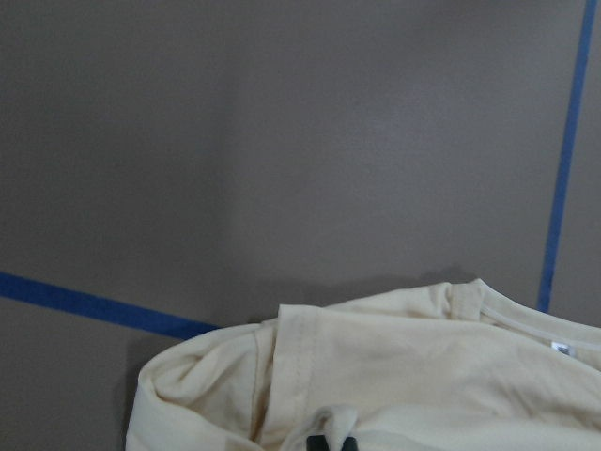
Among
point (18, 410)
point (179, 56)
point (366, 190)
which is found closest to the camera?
point (18, 410)

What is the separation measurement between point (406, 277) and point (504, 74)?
0.150 metres

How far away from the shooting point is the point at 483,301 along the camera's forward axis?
259 mm

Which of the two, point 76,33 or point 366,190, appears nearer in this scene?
point 76,33

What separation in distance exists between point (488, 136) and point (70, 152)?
0.238 m

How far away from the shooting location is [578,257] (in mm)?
292

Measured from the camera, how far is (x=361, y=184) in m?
0.246

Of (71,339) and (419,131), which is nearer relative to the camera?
(71,339)

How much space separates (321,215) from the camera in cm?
23.7

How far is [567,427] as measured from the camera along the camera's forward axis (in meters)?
0.272

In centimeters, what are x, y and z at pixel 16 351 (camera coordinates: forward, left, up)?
(18.9, 12.4, -5.4)

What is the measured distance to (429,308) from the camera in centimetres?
24.8

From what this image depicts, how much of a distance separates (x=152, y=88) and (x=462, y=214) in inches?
7.41

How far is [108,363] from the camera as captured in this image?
0.200 m

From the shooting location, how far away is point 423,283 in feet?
0.834

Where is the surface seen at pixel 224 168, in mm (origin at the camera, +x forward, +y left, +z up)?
(223, 39, 30)

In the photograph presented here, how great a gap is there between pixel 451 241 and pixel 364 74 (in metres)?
0.111

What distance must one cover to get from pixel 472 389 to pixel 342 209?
0.424 ft

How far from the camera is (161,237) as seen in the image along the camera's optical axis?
0.693 ft

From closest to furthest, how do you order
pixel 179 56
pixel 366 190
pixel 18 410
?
pixel 18 410 < pixel 179 56 < pixel 366 190

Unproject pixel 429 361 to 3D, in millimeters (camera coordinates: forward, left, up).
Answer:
(245, -72, -75)

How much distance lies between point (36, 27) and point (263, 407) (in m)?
0.209

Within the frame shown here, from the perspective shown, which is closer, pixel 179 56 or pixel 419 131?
pixel 179 56
